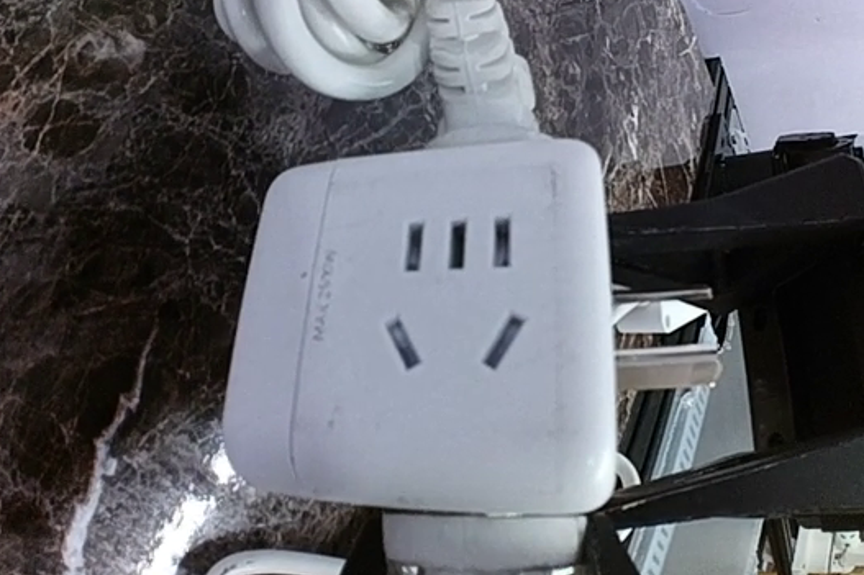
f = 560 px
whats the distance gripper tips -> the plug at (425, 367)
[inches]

About 1.7 inches straight-line.

